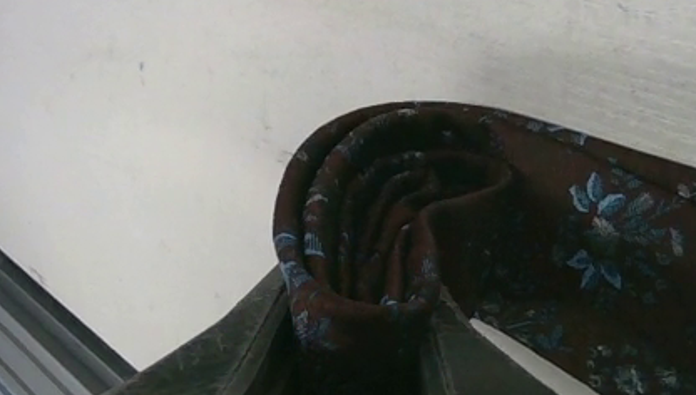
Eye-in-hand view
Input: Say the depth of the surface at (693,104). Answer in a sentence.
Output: Seen from the camera, the surface at (693,104) lies at a depth of 0.147m.
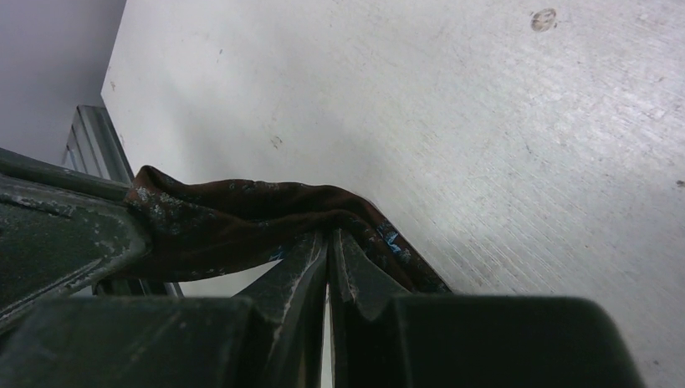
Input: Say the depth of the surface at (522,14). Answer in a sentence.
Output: Seen from the camera, the surface at (522,14) lies at a depth of 0.114m.
